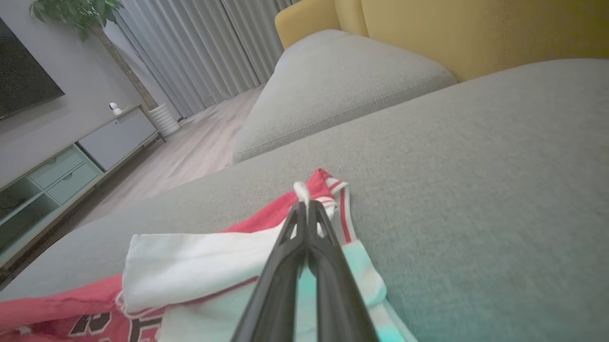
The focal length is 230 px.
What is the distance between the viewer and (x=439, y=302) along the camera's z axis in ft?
0.405

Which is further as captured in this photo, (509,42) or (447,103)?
(509,42)

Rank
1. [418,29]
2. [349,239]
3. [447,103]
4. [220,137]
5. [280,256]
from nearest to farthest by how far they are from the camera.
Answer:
1. [280,256]
2. [349,239]
3. [447,103]
4. [418,29]
5. [220,137]

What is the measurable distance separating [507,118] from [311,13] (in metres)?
2.594

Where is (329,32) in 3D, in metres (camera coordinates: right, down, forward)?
(0.191, -1.223, 1.792)

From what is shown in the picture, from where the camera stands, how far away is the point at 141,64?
3.268m

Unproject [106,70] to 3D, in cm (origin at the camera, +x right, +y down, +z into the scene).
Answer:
(-237.2, -143.9, 271.9)

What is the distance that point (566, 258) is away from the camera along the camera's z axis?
115 mm

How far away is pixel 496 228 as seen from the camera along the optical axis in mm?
140

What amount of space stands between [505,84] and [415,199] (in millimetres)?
227

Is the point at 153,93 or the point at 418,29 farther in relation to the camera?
the point at 153,93

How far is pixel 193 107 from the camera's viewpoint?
366.5cm

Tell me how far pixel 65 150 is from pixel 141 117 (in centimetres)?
96.4

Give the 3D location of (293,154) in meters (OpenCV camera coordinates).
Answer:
(-0.016, -0.050, 0.328)

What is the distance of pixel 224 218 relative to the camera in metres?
0.254

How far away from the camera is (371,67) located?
59.4 cm

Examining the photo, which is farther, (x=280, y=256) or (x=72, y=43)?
(x=72, y=43)

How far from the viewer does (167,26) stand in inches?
119.17

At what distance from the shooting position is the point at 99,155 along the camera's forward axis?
199.7 centimetres

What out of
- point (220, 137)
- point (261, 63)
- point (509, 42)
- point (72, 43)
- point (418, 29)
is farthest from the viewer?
point (261, 63)

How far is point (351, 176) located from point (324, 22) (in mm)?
2590

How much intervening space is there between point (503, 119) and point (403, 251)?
0.583ft

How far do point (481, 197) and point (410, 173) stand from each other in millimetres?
56
